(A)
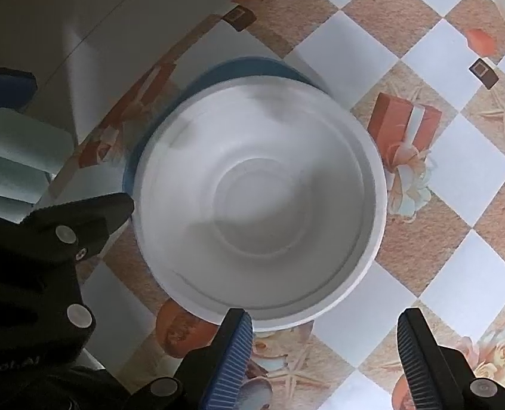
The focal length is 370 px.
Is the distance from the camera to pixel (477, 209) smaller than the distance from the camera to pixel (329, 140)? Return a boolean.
false
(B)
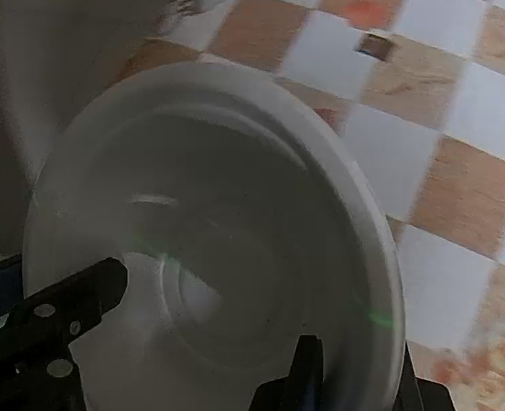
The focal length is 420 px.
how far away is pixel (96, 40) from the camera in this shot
~44.7 inches
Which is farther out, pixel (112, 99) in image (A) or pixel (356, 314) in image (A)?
pixel (112, 99) in image (A)
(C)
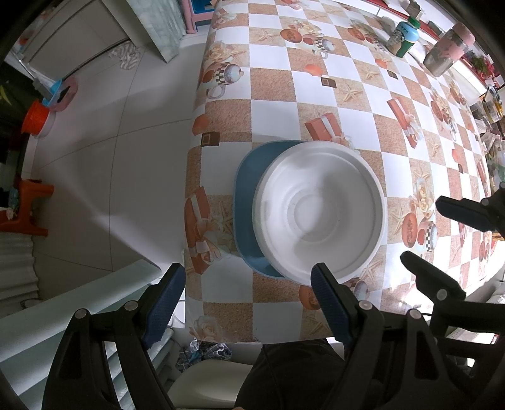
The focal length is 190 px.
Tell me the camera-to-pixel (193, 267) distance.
~9.0 inches
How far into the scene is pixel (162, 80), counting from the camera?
~32.9 inches
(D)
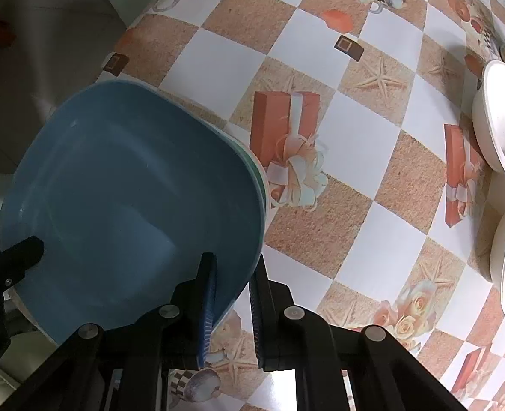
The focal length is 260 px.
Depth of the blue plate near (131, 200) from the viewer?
~5.3 inches
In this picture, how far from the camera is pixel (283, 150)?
~7.4 inches
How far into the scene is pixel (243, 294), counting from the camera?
~7.3 inches
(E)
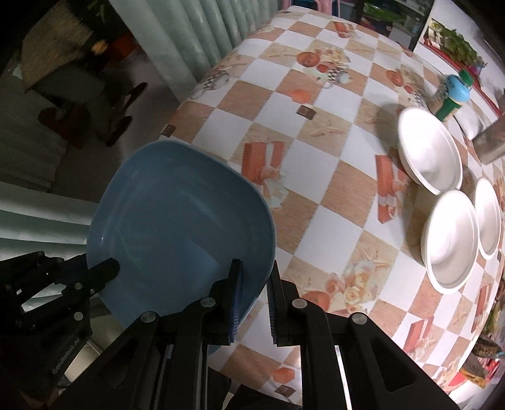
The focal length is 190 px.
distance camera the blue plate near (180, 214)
~5.6 inches
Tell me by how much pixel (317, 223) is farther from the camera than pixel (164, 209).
~2.8 inches
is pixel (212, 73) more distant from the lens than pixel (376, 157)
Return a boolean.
true
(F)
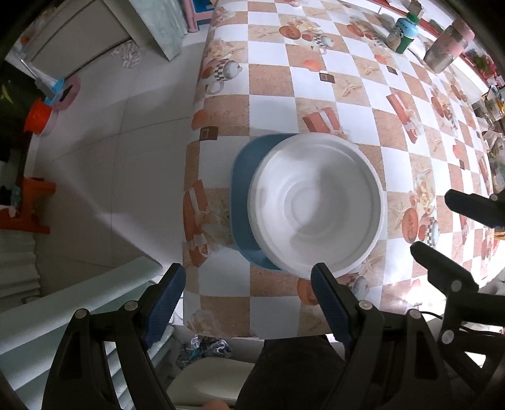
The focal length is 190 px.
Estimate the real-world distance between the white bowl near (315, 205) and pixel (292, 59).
~9.5 inches
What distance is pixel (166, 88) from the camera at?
~32.9 inches
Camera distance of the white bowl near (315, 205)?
~7.9 inches
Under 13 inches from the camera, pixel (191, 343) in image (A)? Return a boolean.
true
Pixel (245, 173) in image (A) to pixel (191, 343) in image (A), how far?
~4.8 inches
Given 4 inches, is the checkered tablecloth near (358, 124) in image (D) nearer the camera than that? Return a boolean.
false
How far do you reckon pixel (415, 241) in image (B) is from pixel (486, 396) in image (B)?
~4.3 inches
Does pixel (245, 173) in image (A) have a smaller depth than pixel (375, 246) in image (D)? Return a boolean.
false
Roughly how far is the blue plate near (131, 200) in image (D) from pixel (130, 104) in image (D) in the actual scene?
~2.1 inches
